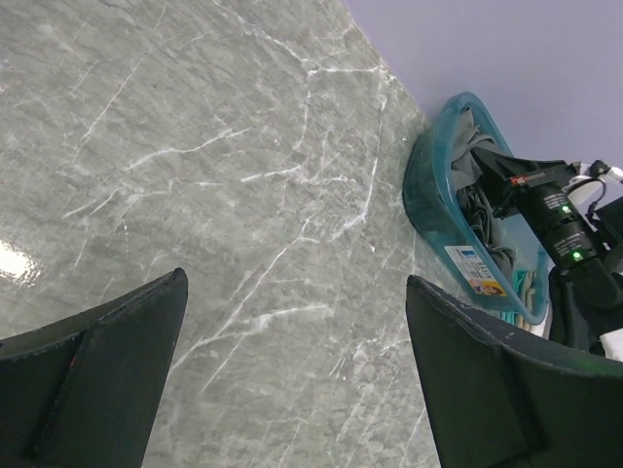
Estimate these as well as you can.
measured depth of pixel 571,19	18.1 in
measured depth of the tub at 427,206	19.9 in
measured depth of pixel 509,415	2.8 in
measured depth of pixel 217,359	12.1 in
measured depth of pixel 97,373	3.5 in
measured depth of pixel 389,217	20.1 in
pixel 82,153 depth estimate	10.5 in
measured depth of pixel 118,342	3.8 in
